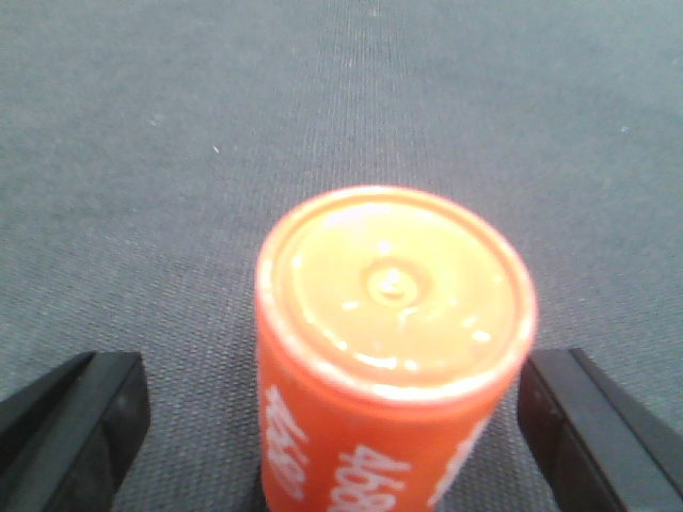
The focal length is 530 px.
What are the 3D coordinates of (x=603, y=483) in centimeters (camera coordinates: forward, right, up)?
(7.3, 3.7, -3.4)

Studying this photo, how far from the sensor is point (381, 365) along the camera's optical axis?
0.075 meters

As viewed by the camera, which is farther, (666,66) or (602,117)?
(666,66)

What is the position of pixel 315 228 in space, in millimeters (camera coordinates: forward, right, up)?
(94, -3, 1)

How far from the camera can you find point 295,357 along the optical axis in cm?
7.7

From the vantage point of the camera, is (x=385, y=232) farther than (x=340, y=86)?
No

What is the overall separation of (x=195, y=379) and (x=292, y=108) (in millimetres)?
148

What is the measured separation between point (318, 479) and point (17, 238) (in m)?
0.145

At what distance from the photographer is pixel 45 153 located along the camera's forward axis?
21.3 centimetres

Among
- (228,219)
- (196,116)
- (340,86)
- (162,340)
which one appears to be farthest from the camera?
(340,86)

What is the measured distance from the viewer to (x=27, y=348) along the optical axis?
15.5cm

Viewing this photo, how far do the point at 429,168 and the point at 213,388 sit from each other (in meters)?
0.137

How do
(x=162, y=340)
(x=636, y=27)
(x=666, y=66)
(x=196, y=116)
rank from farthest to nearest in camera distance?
(x=636, y=27)
(x=666, y=66)
(x=196, y=116)
(x=162, y=340)

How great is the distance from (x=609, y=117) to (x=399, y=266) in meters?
0.254

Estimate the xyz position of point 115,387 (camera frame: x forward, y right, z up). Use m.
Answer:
(0.094, -0.038, -0.027)

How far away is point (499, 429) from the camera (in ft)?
0.508

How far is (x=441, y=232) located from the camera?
0.312 feet

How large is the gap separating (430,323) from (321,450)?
0.090ft

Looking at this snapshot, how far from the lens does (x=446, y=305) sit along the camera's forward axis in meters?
0.083

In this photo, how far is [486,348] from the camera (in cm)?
7.9

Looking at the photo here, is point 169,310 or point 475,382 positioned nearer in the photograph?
point 475,382

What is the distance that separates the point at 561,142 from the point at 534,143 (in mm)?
15

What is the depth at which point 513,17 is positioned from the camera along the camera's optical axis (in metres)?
0.368
